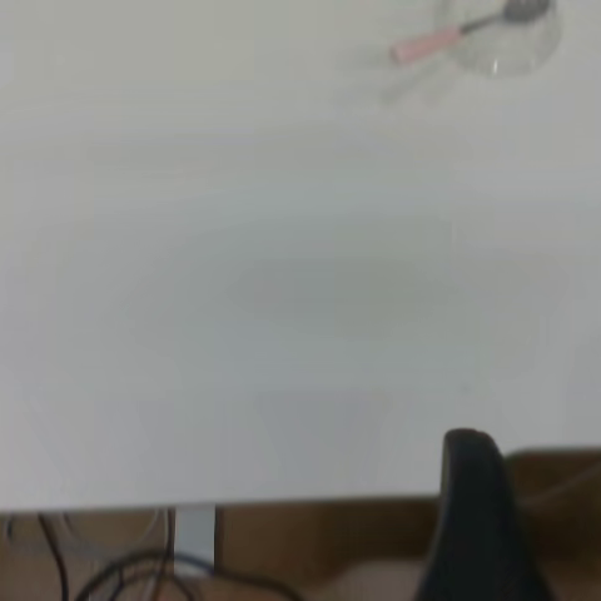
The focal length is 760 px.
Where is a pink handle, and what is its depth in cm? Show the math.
Pixel: (427, 44)
Edges: (392, 56), (460, 33)
Apparent size = sqrt((460 - 392)^2 + (56 - 33)^2) = 72 px
True size ≈ 5.3 cm
Distance from the camera = focal length * true size / apparent size = 760 * 5.3 / 72 = 55.9 cm
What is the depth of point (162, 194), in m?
0.506
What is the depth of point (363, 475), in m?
0.447
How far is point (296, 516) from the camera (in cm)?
102.7
